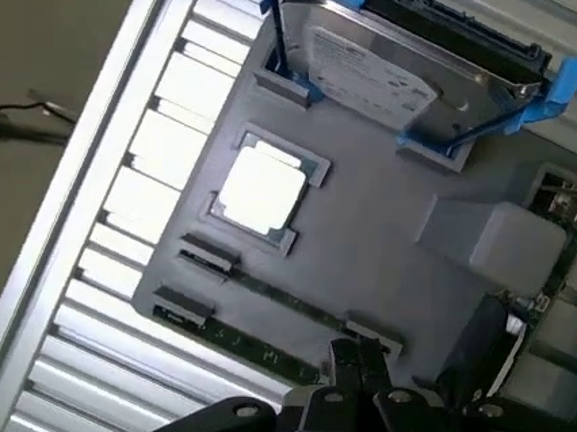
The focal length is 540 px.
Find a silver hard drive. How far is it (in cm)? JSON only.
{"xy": [396, 77], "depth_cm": 21.8}
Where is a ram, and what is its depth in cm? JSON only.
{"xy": [243, 344], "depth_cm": 31.8}
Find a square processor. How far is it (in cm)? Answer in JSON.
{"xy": [264, 183], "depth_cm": 31.3}
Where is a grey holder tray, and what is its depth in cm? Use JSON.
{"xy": [396, 241], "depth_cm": 32.7}
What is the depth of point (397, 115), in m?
0.28
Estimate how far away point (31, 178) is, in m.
1.15
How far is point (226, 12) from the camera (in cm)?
33.3
